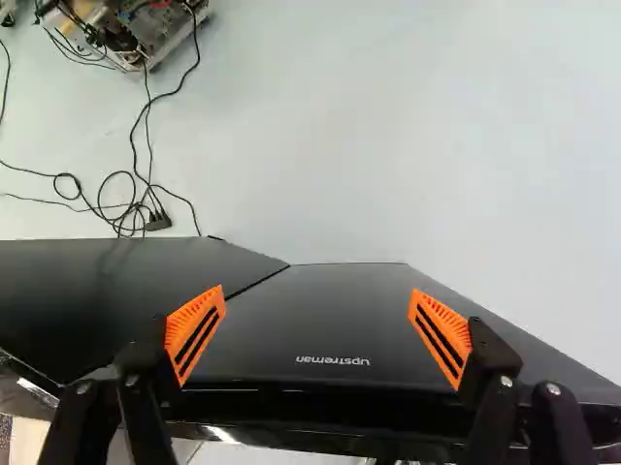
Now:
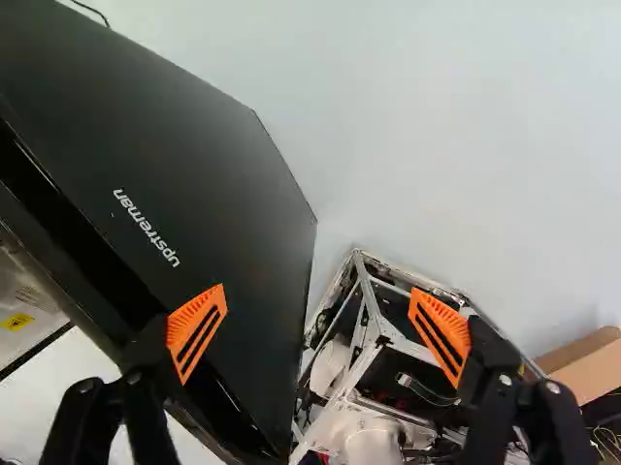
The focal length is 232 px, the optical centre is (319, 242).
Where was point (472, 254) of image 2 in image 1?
hidden
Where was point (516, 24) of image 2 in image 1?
[515, 189]
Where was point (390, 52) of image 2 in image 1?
[408, 219]
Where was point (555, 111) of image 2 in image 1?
[573, 252]
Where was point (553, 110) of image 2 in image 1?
[571, 252]
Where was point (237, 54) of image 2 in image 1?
[286, 226]
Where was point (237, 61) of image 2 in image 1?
[285, 231]
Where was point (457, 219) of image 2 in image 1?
hidden
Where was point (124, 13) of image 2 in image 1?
[206, 201]
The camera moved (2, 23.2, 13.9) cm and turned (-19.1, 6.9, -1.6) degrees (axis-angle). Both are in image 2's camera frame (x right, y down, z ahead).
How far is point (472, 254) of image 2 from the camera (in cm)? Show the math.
In image 1: hidden, so can't triangulate
Depth by eye ≈ 96.7 cm
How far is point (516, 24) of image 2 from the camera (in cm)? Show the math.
In image 1: (515, 189)
Lens distortion: too large to triangulate
Depth by eye ≈ 71.1 cm
